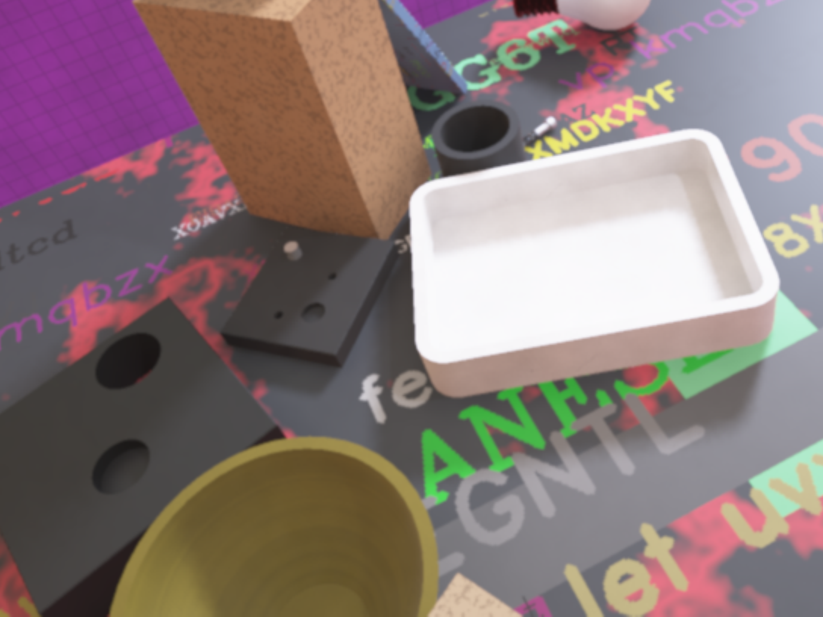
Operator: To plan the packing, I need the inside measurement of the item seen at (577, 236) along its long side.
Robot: approximately 5.2 inches
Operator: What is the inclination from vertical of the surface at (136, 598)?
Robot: approximately 15°
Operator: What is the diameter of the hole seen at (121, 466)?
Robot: approximately 0.9 inches
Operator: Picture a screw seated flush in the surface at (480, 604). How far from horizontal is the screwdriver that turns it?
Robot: approximately 90°
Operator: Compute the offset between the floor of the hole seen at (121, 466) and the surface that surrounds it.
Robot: approximately 0.3 inches
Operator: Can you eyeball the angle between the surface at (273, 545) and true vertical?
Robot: approximately 39°
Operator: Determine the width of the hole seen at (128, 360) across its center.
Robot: approximately 1.1 inches
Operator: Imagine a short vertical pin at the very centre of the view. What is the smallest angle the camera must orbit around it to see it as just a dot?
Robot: approximately 41°
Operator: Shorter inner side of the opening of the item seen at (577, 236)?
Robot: approximately 3.7 inches
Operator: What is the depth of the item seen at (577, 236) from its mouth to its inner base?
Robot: approximately 0.8 inches
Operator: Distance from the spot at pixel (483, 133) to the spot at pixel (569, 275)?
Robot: approximately 4.0 inches
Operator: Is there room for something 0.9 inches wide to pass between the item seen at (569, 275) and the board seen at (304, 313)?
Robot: no
